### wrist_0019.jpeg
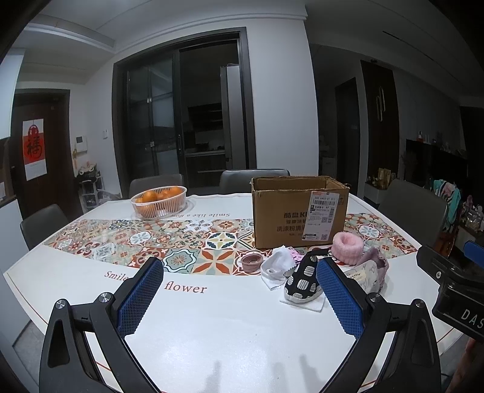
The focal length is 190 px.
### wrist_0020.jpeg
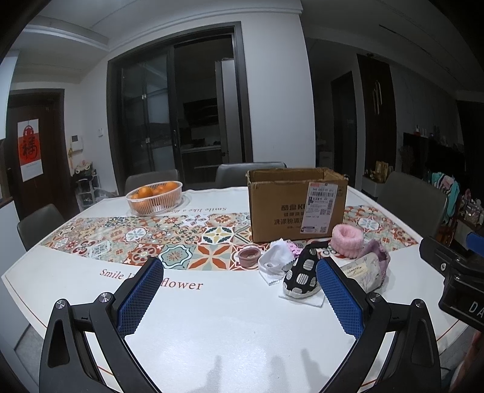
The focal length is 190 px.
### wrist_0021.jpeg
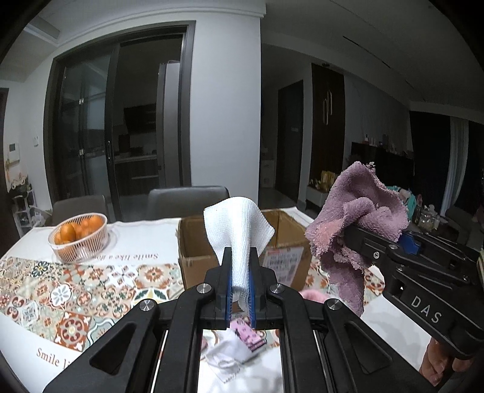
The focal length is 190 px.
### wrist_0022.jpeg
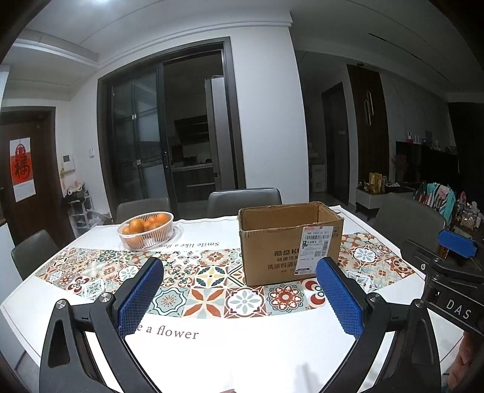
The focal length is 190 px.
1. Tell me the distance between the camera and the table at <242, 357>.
23cm
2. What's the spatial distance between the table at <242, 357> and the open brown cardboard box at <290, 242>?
24cm
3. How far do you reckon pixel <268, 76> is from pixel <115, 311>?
177cm
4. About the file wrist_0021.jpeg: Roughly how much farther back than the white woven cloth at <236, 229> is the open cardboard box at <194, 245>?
27cm
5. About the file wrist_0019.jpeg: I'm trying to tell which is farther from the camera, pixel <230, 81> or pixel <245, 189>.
Pixel <230, 81>
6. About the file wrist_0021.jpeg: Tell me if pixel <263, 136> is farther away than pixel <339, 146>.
Yes
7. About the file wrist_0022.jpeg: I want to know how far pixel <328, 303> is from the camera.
32cm
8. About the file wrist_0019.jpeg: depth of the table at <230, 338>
22cm
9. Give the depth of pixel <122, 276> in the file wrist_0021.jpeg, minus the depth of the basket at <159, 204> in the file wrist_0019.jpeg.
-28cm
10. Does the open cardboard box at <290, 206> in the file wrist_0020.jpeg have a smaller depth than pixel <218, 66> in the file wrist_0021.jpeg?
Yes
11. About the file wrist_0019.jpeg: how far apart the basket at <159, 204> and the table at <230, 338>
56cm
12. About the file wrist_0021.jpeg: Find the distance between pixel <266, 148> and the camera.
368cm
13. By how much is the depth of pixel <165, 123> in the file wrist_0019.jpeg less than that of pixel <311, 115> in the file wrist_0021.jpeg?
65cm
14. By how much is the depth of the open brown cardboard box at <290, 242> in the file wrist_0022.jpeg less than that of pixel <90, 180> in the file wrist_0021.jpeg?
95cm
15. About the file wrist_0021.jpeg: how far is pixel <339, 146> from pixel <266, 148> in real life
157cm
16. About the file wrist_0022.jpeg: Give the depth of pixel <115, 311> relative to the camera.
6cm
